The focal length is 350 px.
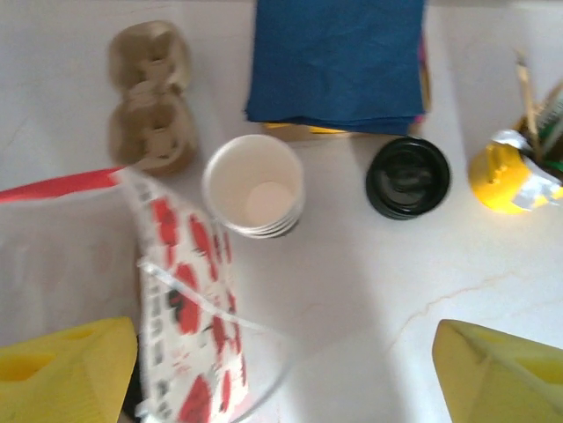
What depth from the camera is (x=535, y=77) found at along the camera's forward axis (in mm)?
454

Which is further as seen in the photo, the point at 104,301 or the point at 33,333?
the point at 104,301

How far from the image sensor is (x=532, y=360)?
0.07 metres

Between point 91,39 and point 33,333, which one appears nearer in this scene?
point 33,333

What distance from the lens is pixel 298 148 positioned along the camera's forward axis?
473 mm

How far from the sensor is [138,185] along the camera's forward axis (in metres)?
0.22

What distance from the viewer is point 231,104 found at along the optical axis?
1.646 ft

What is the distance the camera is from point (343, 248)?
1.444 feet

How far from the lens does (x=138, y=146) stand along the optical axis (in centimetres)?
46.7

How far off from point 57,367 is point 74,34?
0.67m

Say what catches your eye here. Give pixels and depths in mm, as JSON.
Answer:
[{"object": "cardboard cup carrier", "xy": [150, 98], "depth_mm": 444}]

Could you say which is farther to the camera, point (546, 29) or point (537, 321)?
point (546, 29)

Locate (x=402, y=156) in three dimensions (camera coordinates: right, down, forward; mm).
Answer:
(142, -64, 399)

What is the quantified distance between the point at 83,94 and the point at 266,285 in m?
0.42

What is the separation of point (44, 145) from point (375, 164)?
0.50m

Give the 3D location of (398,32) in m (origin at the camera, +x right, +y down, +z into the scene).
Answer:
(0.146, -0.219, 0.420)

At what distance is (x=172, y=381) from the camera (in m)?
0.21

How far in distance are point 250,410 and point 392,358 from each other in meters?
0.18
